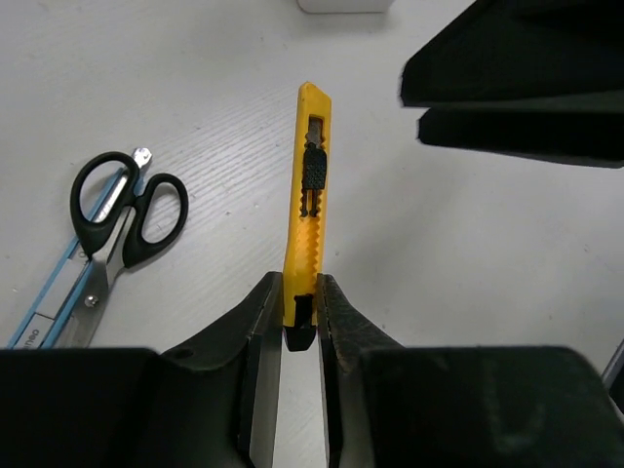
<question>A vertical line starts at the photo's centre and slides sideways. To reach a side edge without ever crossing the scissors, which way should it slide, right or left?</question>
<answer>right</answer>
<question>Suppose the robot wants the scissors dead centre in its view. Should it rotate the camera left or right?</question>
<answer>left</answer>
